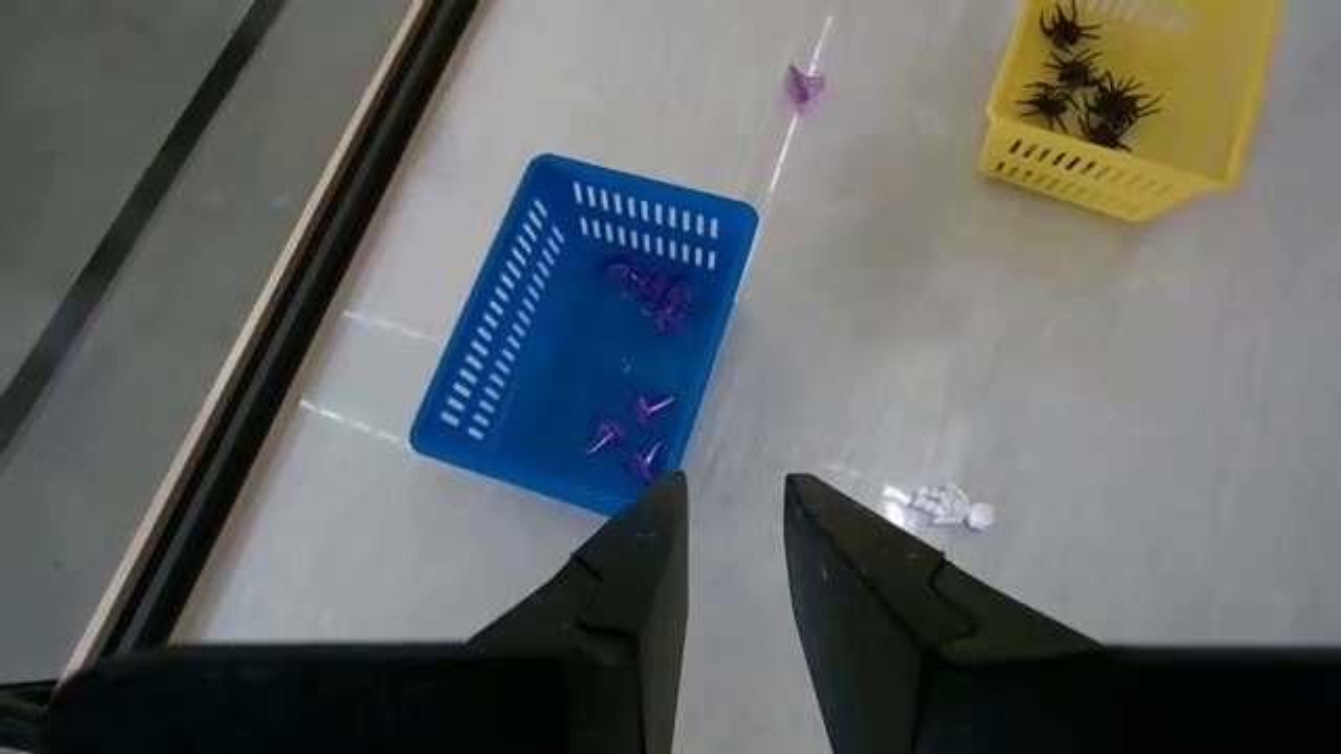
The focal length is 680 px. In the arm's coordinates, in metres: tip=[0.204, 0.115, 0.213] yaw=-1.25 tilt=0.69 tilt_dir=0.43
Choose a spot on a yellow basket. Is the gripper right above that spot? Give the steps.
Yellow basket: pixel (1189, 45)
Going straight down, the gripper lands at: (741, 582)
Gap right in the image ≈ 0.259 m
Gap up in the image ≈ 0.288 m
Image right, in the arm's axes = (cos(yaw), sin(yaw)) = (cos(-1.25), sin(-1.25)) = (0.315, -0.949)
Image up, in the arm's axes = (-sin(yaw), cos(yaw)) = (0.949, 0.315)
Move = gap right * image right + gap up * image up = 0.259 * (0.315, -0.949) + 0.288 * (0.949, 0.315) = (0.355, -0.155) m
Goal = tip + move = (0.204, 0.115) + (0.355, -0.155) = (0.559, -0.040) m
Length of the move = sqrt(0.355^2 + (-0.155)^2) = 0.387 m
Lined up (within 0.02 m)? 0.387 >= 0.02, so no
